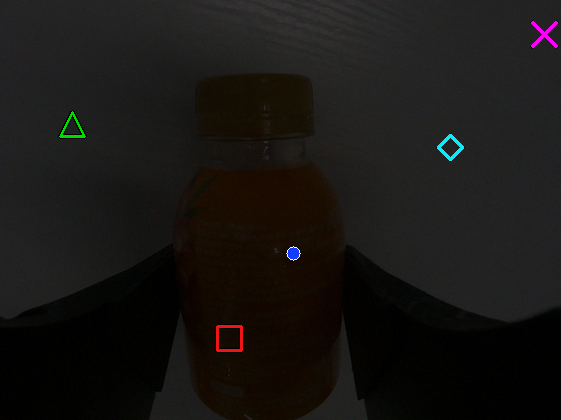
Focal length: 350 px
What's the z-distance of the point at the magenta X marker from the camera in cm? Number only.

14.1

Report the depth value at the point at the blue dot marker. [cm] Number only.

10.3

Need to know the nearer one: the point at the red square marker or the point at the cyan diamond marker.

point at the red square marker

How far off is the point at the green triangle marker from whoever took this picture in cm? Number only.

13.7

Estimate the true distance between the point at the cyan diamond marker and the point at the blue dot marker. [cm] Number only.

10.3

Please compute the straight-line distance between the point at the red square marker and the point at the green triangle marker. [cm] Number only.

10.5

